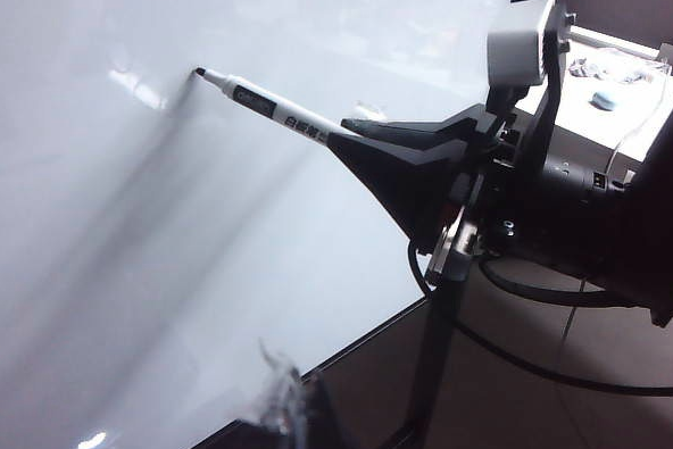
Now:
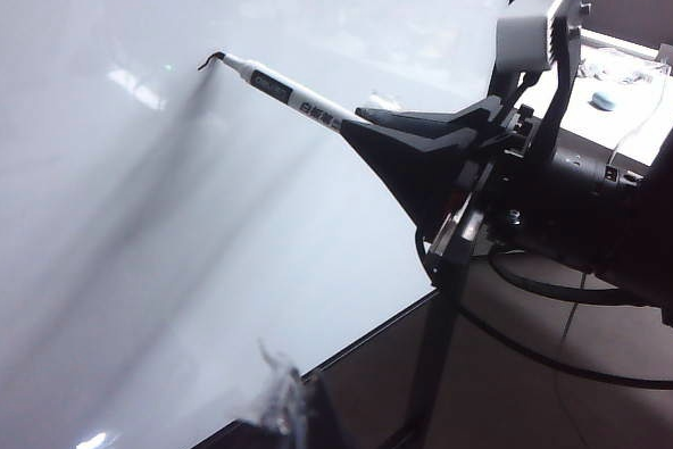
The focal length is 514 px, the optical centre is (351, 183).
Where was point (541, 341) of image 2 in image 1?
[541, 341]
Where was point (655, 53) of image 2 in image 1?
[656, 53]
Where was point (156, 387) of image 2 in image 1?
[155, 387]
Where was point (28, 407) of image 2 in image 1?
[28, 407]
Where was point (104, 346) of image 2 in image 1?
[103, 346]
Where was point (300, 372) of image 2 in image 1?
[300, 372]
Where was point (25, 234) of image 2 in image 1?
[24, 235]
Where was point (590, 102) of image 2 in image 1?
[591, 102]
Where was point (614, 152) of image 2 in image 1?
[614, 152]
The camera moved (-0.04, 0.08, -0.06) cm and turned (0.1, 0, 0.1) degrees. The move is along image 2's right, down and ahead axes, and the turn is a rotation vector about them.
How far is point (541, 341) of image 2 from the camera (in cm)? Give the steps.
Same point in image 1: (541, 341)
Lens distortion: small
Corrected for the turn = (541, 341) rotated by (-0.1, 0, -0.1) degrees = (541, 342)
Disparity in y = 342 - 341 = 1 px, too small to triangulate
Depth ≈ 157.0 cm
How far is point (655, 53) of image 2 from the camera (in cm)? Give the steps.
Same point in image 1: (656, 53)
Lens distortion: small
Corrected for the turn = (656, 53) rotated by (-0.1, 0, -0.1) degrees = (656, 53)
Disparity in x = 656 - 655 = 1 px, too small to triangulate
Depth ≈ 145.8 cm
